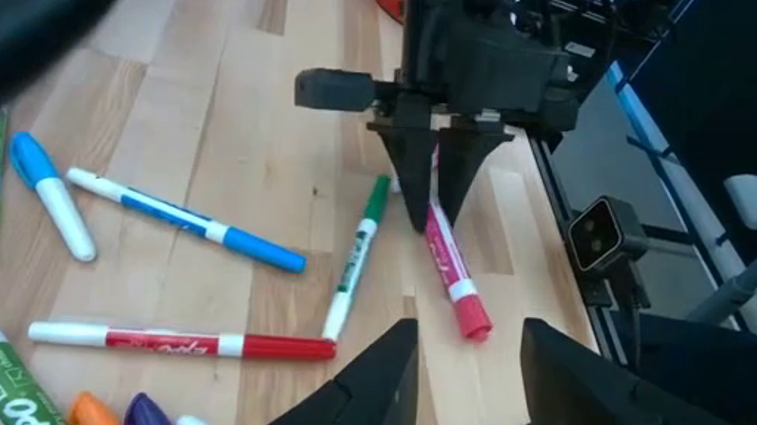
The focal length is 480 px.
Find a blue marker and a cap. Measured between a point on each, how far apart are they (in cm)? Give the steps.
Blue marker: pixel (244, 242), depth: about 27.1 cm
Cap: pixel (471, 309), depth: about 29.1 cm
Difference across the image: about 13.6 cm
Depth difference = 29.1 - 27.1 = 2.0 cm
Total distance = sqrt(difference across the image^2 + depth difference^2) = sqrt(13.6^2 + 2.0^2) = 13.7 cm
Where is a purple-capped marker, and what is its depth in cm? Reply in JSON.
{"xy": [146, 418], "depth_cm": 20.3}
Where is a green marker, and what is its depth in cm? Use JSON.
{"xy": [340, 309], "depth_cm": 27.0}
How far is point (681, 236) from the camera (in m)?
2.049
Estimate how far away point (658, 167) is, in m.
2.345
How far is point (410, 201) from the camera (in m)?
0.317
